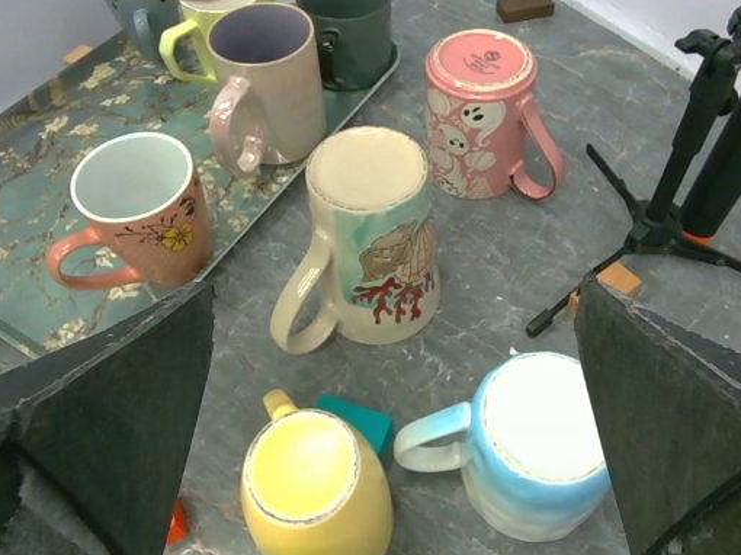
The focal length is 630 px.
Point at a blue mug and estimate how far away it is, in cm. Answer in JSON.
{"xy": [525, 454], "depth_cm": 31.6}
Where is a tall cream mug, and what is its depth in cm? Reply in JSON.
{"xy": [366, 265], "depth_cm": 39.0}
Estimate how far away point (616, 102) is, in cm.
61.8
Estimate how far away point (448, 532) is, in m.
0.376
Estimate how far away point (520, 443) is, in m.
0.320
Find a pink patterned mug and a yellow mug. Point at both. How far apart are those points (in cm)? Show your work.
Pink patterned mug: pixel (483, 115), depth ≈ 46.8 cm
Yellow mug: pixel (316, 493), depth ≈ 29.5 cm
Gap in the image plane ≈ 23.1 cm
Depth gap = 46.8 - 29.5 = 17.3 cm
Total distance = sqrt(gap in the image plane^2 + depth gap^2) = sqrt(23.1^2 + 17.3^2) = 28.9 cm
